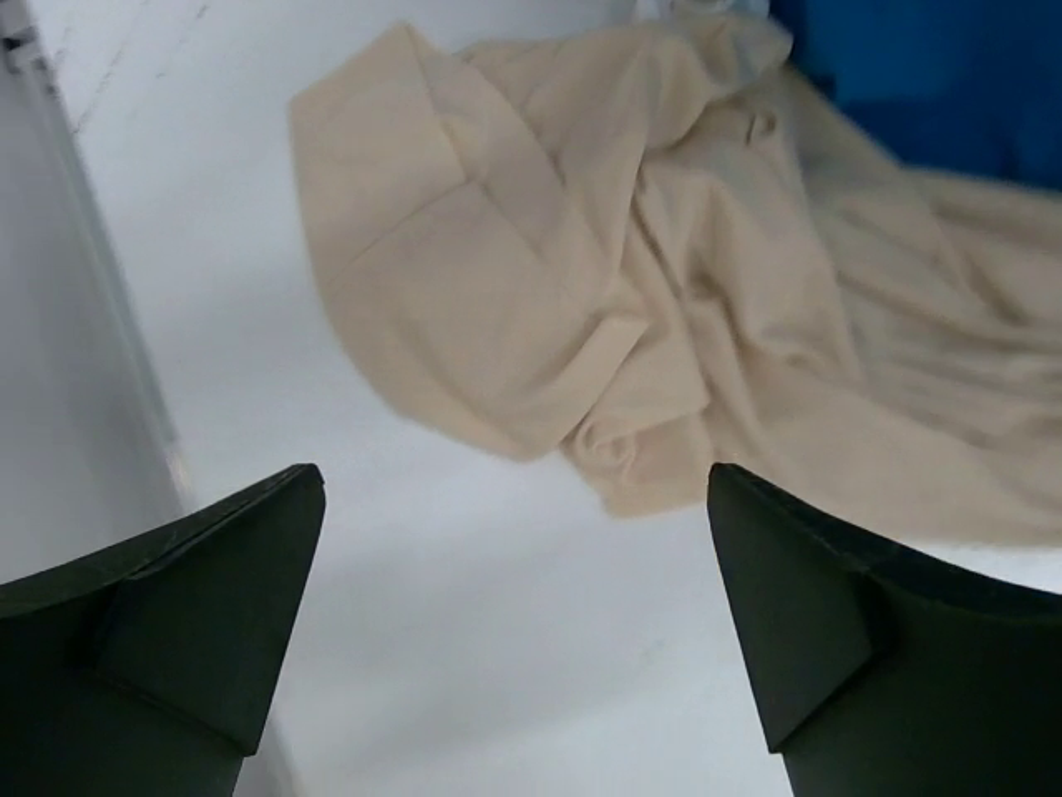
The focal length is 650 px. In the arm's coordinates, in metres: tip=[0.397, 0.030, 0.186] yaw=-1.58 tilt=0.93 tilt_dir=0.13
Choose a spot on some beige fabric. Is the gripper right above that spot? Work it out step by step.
Beige fabric: at (614, 248)
Spot straight below the gripper: (588, 452)
Offset right in the picture ~ 0.016 m
Offset up in the picture ~ 0.085 m
Picture right, in the arm's axes = (cos(yaw), sin(yaw)) = (cos(-1.58), sin(-1.58)) = (-0.009, -1.000)
Picture up, in the arm's axes = (-sin(yaw), cos(yaw)) = (1.000, -0.009)
Move = offset right * picture right + offset up * picture up = 0.016 * (-0.009, -1.000) + 0.085 * (1.000, -0.009) = (0.085, -0.017) m
Target = tip + move = (0.397, 0.030) + (0.085, -0.017) = (0.482, 0.013) m
Length of the move = sqrt(0.085**2 + (-0.017)**2) = 0.087 m
Lined up (within 0.02 m)? 0.087 >= 0.02, so no
